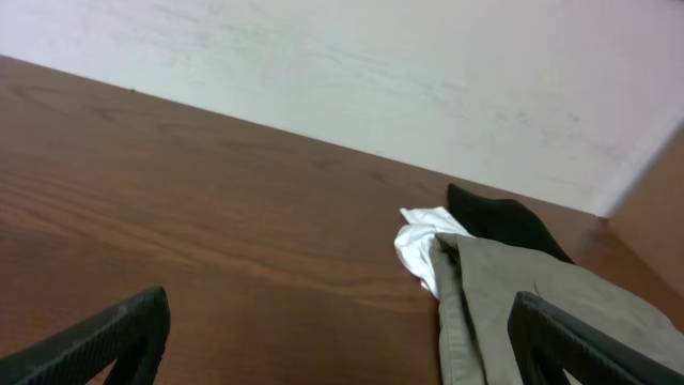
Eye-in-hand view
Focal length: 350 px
Input: Estimate the distance between the fingertips and the white cloth at pixel (431, 220).
[A] 15.4 in
[B] 21.7 in
Output: A
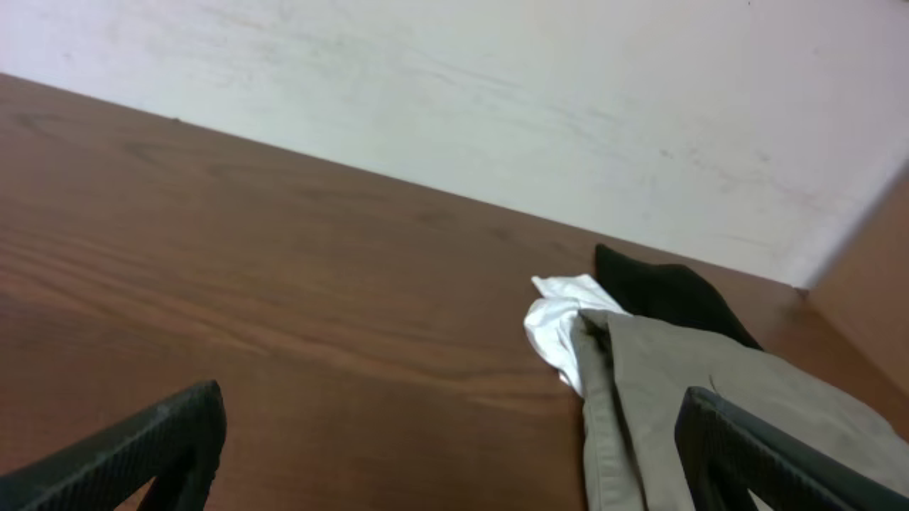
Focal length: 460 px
Input: Estimate the distance between the fingertips and the grey-beige garment at pixel (671, 359).
[A] 16.0 in
[B] 32.2 in
[C] 22.7 in
[D] 11.3 in
Output: D
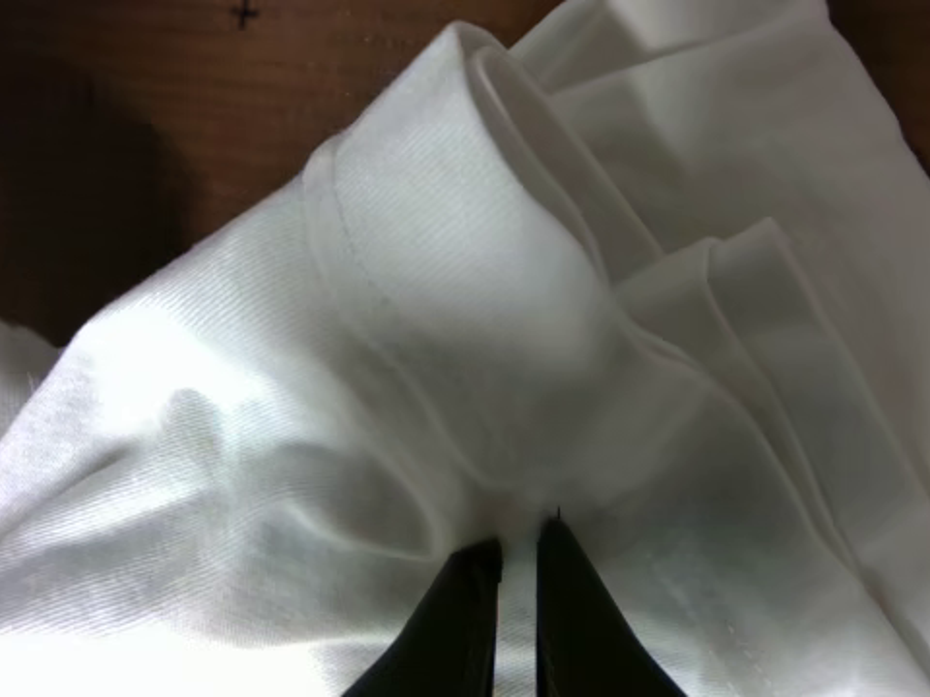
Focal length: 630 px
Input: Estimate the distance between the fingertips and the white garment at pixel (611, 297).
[A] 1.0 in
[B] 1.8 in
Output: B
